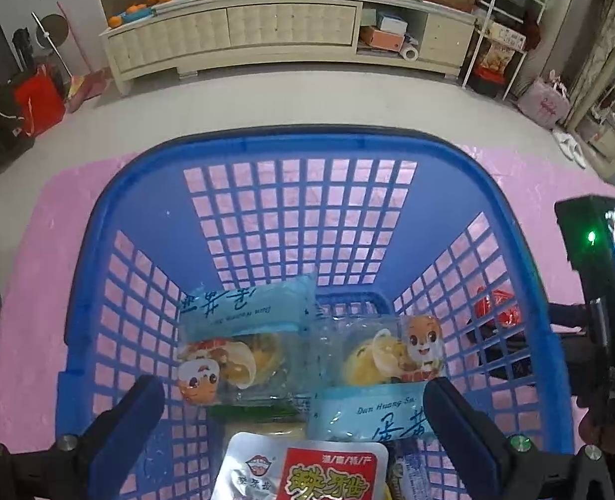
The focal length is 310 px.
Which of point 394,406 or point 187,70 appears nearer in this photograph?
point 394,406

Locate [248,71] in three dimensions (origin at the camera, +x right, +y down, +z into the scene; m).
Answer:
(-0.251, -0.821, 1.203)

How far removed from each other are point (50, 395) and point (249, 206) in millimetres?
225

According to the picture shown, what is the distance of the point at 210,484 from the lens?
138mm

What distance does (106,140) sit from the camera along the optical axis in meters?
0.97

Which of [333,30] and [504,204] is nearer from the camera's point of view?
[504,204]

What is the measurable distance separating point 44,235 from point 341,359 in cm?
32.8

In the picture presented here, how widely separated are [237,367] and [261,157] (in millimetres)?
102

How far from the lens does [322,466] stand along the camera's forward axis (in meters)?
0.11

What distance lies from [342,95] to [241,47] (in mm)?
490

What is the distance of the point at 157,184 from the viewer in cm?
12.3

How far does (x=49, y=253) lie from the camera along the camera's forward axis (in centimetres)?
23.0

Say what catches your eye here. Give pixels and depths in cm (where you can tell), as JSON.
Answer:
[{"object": "long white cabinet", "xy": [277, 33], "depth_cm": 107.1}, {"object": "blue mesh basket", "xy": [292, 153]}]

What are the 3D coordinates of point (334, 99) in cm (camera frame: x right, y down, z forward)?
(10.9, -59.1, 109.8)

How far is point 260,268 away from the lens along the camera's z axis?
0.20 meters

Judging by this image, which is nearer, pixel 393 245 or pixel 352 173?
pixel 352 173

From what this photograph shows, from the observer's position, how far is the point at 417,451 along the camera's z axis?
142 mm

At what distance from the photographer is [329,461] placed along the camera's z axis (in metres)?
0.12
